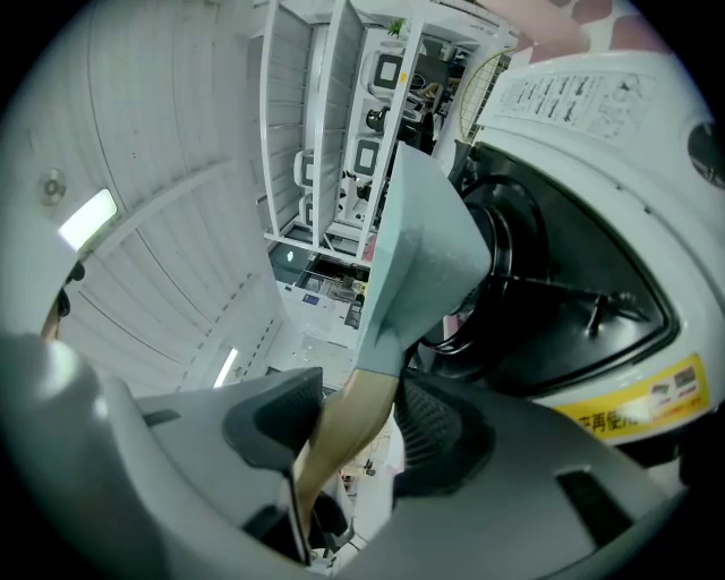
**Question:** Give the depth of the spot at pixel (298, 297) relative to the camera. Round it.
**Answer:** About 5.0m.

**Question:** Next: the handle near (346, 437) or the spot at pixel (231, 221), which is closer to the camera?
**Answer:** The handle near (346, 437).

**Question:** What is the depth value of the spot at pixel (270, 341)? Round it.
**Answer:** About 4.0m.

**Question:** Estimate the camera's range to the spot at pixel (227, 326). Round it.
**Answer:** About 2.3m.

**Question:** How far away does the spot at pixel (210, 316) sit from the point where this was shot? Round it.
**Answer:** About 2.1m.

